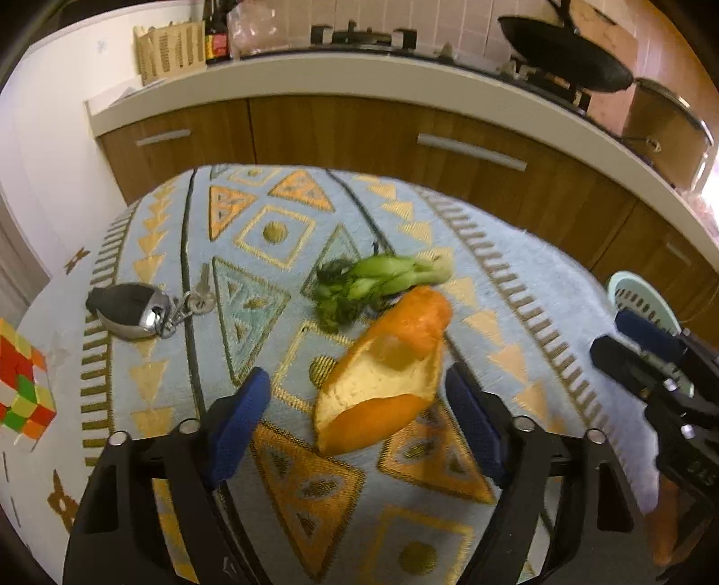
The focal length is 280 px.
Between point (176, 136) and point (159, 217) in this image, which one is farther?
point (176, 136)

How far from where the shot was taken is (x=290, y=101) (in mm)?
271

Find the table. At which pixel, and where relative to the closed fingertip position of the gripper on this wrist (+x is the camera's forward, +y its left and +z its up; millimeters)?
[539, 288], offset (47, -137, 43)

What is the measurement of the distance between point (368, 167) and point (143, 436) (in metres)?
0.365

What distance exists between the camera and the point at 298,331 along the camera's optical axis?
139mm

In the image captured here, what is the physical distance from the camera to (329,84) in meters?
0.243

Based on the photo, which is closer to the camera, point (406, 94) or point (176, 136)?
point (406, 94)

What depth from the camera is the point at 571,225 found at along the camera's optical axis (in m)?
0.322

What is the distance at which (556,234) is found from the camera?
34.4 cm

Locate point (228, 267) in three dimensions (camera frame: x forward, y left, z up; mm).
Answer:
(156, 81, 19)

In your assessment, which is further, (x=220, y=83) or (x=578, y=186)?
(x=578, y=186)

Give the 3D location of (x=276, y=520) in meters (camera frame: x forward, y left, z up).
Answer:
(0.084, 0.035, -0.092)

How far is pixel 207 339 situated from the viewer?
12.9 cm

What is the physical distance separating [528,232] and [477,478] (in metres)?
0.377

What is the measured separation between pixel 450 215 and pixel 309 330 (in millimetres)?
145

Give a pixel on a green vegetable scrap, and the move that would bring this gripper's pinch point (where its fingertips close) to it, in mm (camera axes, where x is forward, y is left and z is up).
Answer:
[382, 281], offset (10, -12, 44)

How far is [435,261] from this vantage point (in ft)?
0.533

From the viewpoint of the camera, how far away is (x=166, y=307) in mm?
128

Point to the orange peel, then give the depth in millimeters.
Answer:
[386, 373], 105 millimeters

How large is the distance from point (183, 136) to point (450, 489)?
51.1 centimetres
